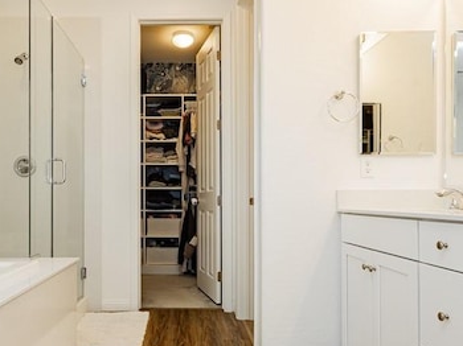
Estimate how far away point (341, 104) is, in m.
2.05
